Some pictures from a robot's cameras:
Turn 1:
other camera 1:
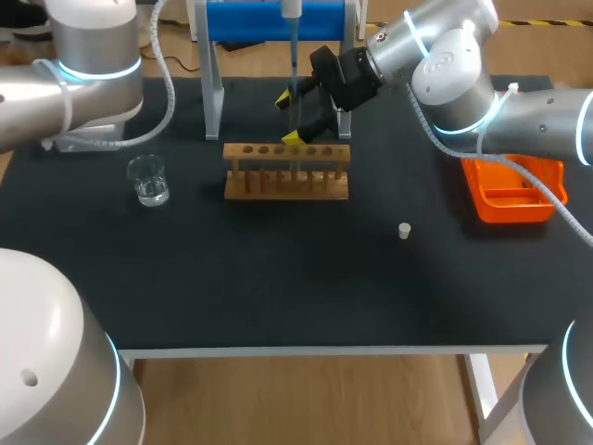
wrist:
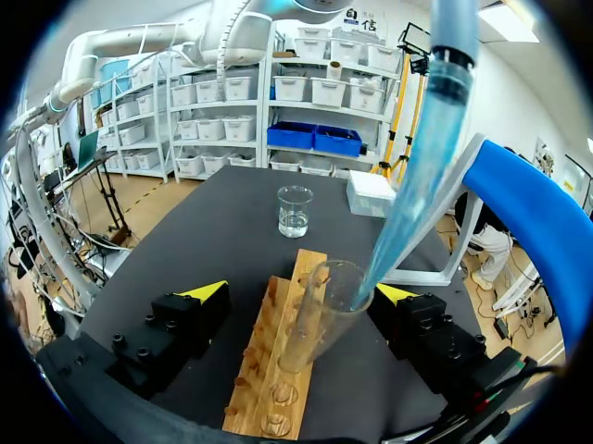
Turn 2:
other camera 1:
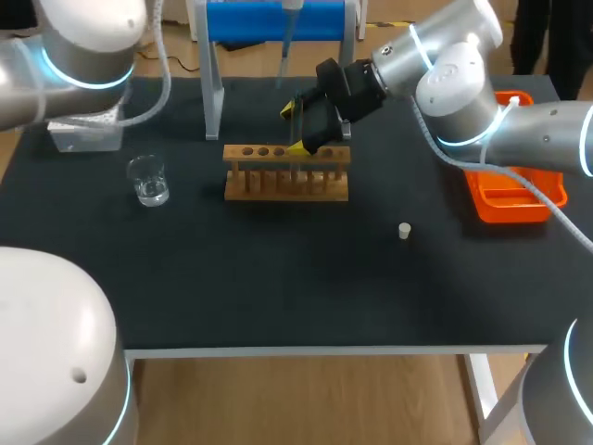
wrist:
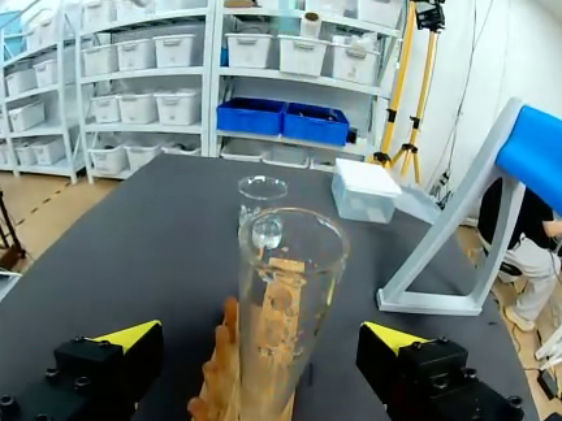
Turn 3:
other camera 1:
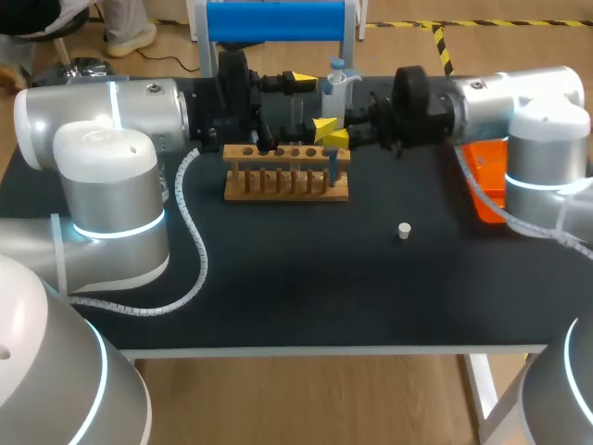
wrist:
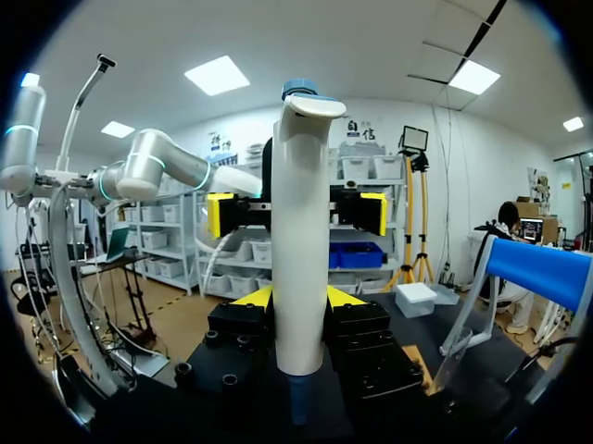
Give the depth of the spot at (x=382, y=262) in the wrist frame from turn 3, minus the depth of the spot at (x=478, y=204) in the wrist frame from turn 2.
-44 cm.

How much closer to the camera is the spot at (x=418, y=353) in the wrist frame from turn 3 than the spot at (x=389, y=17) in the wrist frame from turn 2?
107 cm.

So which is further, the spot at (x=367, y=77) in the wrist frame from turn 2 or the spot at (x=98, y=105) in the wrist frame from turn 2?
The spot at (x=98, y=105) in the wrist frame from turn 2.

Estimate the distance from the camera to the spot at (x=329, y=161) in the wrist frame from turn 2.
215 cm.

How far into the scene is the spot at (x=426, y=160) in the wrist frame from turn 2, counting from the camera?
222 cm.

